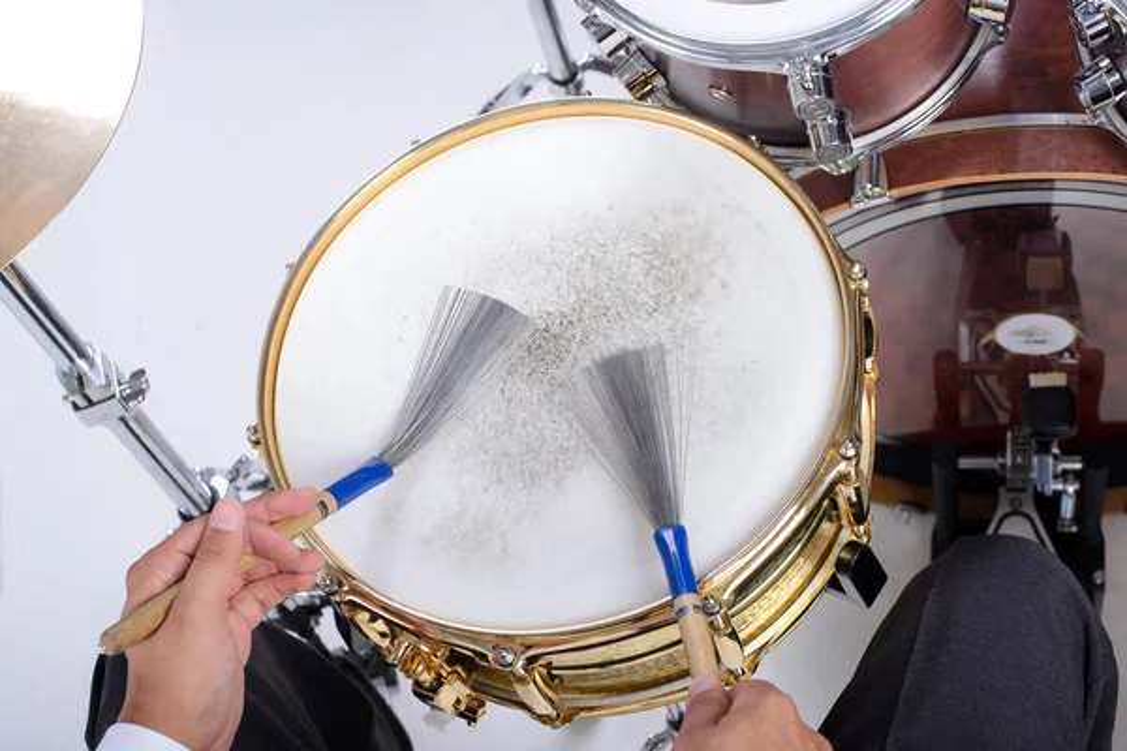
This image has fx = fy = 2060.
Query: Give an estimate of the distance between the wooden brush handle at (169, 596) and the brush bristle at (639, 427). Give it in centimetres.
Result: 29.1 cm
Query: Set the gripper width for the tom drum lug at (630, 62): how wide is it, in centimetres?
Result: 2.5 cm
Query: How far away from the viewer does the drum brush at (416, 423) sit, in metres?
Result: 1.253 m
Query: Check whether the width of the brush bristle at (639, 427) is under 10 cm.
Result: yes
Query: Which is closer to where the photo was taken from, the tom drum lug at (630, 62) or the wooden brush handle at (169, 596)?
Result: the wooden brush handle
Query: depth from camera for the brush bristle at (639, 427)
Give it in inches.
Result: 47.7 in
